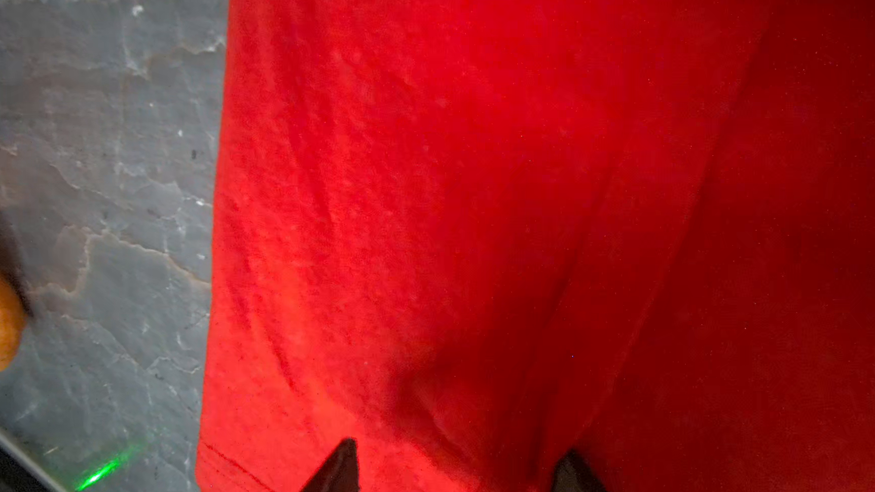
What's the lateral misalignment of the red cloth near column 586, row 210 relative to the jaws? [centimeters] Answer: Probably 3.1 cm to the right.
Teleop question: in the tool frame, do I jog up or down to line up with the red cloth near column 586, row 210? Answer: It's up.
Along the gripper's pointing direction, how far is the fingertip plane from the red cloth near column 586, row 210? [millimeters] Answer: Something like 13 mm.
